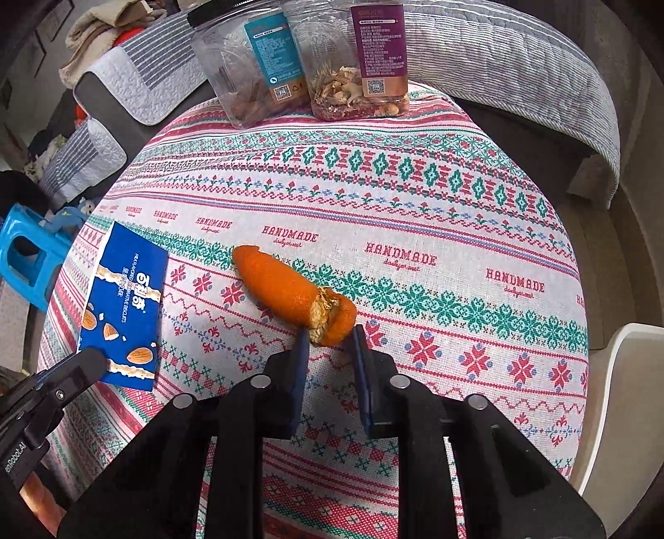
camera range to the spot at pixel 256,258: 14.0 centimetres
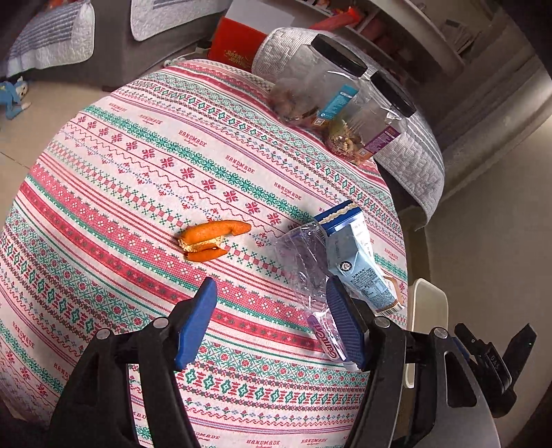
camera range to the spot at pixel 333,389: 20.0 centimetres
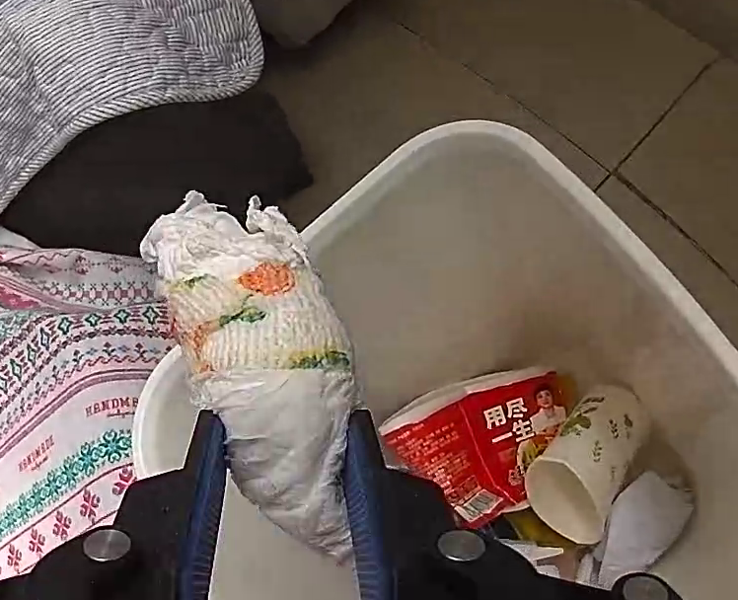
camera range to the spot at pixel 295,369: 11.4 centimetres
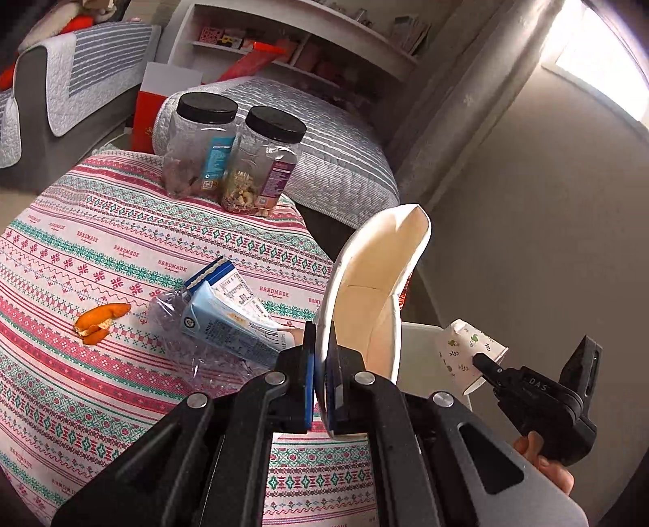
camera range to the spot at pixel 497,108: 46.0 centimetres
